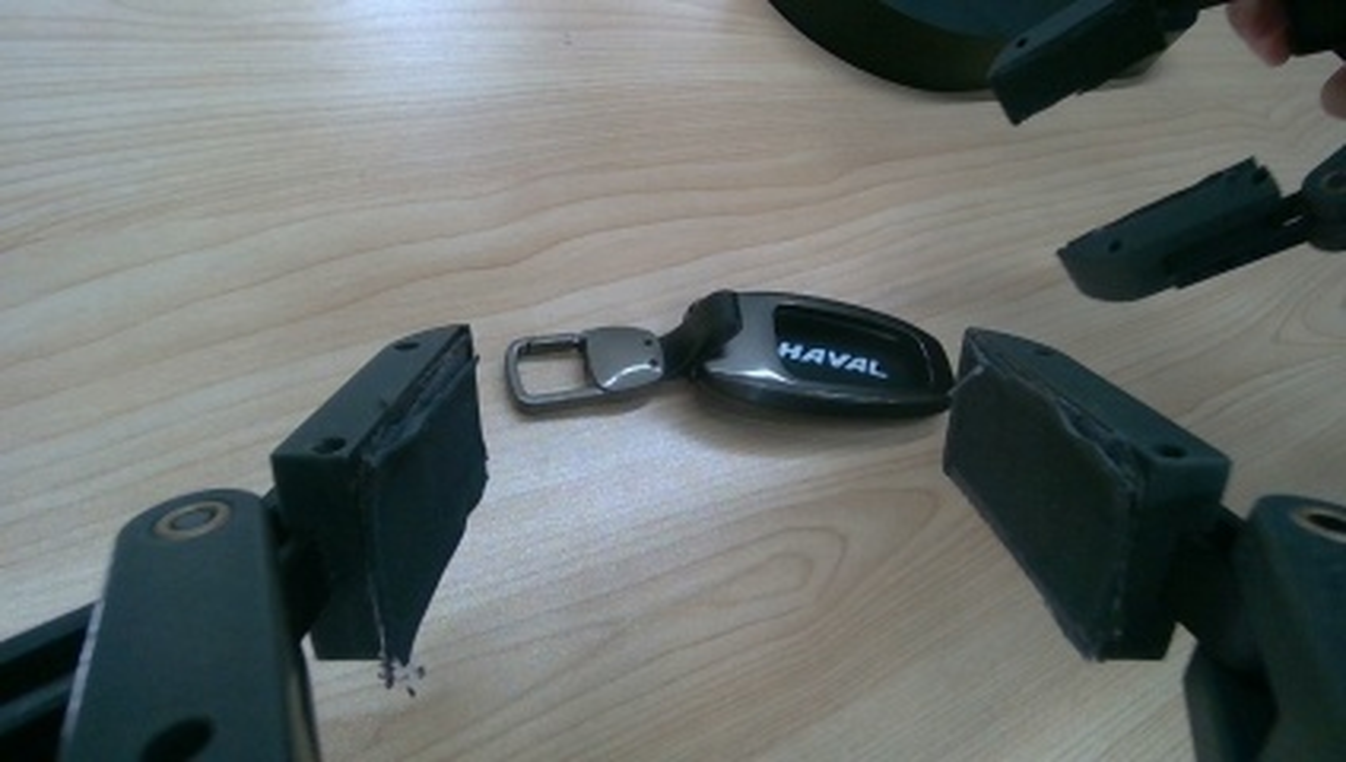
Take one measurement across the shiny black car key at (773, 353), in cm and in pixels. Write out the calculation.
Real size ≈ 13.3 cm
Edge pixels: (509, 350), (944, 355)
Apparent size = √((944 - 509)² + (355 - 350)²) = 435 px
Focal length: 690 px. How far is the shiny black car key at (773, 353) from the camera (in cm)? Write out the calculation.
Distance = focal length · real size / apparent size = 690 · 13.3 / 435 = 21.1 cm
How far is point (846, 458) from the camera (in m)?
0.20
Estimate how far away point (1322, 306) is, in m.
0.33
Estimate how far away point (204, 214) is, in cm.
18.2
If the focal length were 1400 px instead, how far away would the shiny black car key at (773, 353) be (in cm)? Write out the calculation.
Distance = focal length · real size / apparent size = 1400 · 13.3 / 435 = 42.8 cm
